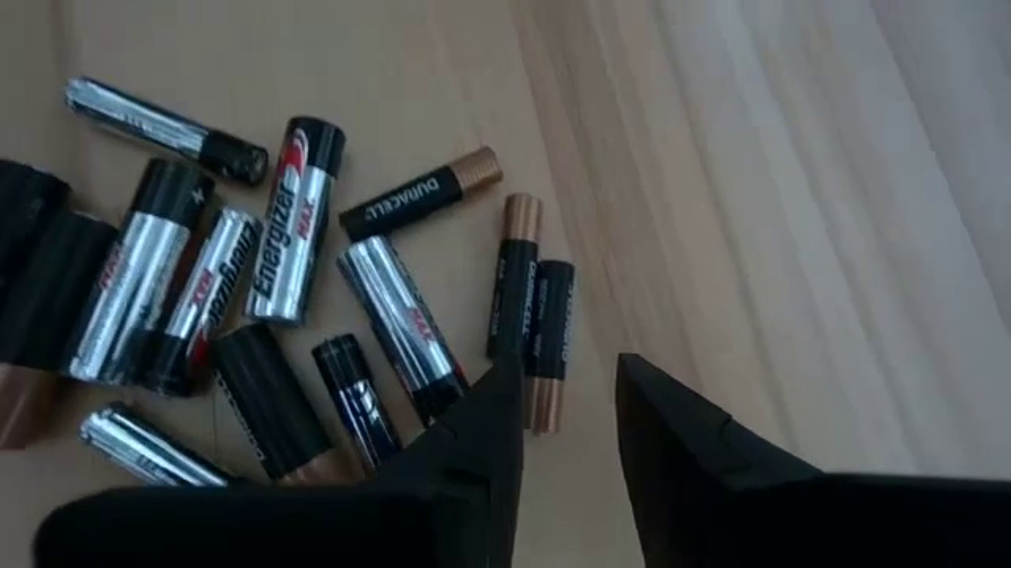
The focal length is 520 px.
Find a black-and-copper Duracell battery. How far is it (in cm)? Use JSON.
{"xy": [471, 172], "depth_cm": 13.1}
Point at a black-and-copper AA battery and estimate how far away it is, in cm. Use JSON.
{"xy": [300, 459], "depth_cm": 10.6}
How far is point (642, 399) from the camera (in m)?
0.083
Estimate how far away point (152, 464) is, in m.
0.103
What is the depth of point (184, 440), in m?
0.112
